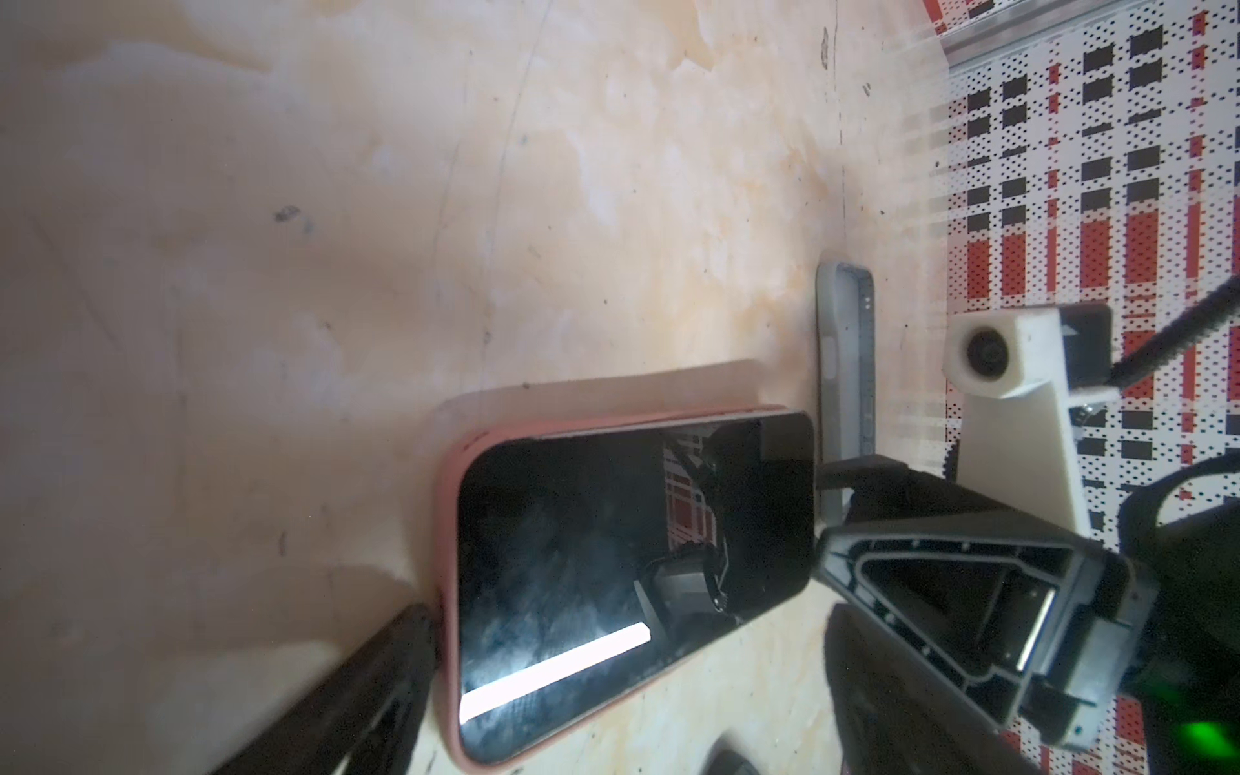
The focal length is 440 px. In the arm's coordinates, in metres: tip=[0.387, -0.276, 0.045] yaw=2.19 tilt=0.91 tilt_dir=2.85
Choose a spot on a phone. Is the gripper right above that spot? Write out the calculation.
Phone: at (626, 534)
Going straight down, the gripper lands at: (560, 602)
Offset right in the picture ≈ 0.021 m
Offset up in the picture ≈ 0.012 m
Picture right, in the arm's axes = (cos(yaw), sin(yaw)) = (cos(2.19), sin(2.19)) = (-0.580, 0.814)
Picture up, in the arm's axes = (-sin(yaw), cos(yaw)) = (-0.814, -0.580)
Move = offset right × picture right + offset up × picture up = 0.021 × (-0.580, 0.814) + 0.012 × (-0.814, -0.580) = (-0.022, 0.010) m
New position = tip + move = (0.387, -0.276) + (-0.022, 0.010) = (0.365, -0.266) m
Distance to move = √((-0.022)² + 0.010²) = 0.024 m
Lined up (within 0.02 m)? 0.024 ≥ 0.02, so no
